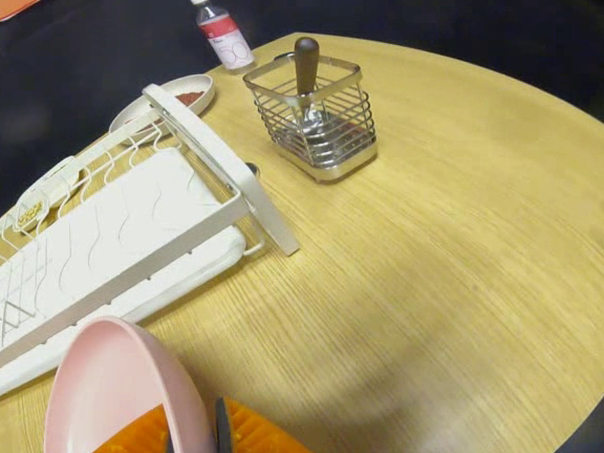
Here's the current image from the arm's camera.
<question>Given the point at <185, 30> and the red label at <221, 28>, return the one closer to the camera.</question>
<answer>The red label at <221, 28>.</answer>
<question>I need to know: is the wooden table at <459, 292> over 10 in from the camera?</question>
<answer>No.</answer>
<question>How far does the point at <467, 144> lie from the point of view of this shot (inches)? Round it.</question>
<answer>Around 12 in.</answer>
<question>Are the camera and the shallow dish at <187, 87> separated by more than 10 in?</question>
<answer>Yes.</answer>
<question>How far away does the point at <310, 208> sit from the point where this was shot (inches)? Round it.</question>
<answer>Around 11 in.</answer>
